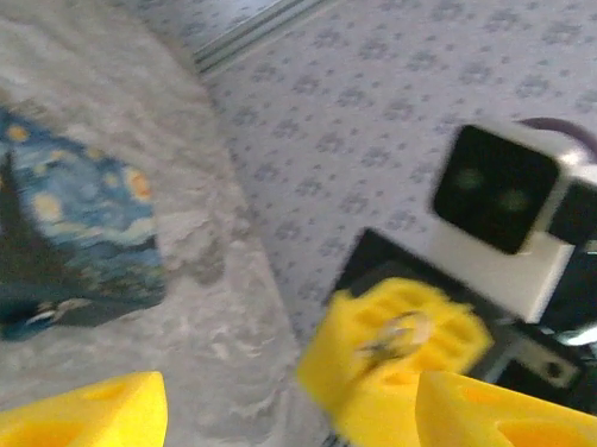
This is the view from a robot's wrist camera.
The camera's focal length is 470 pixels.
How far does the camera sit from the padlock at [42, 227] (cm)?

Somewhere near 30.2 centimeters.

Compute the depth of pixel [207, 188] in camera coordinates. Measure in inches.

The camera is 27.6 inches from pixel [207, 188].

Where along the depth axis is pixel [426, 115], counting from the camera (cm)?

I'd estimate 77.6 centimeters.

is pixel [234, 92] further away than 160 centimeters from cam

no

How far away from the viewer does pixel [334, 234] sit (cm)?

Estimated at 82.7 centimeters.

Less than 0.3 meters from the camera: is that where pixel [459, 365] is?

yes

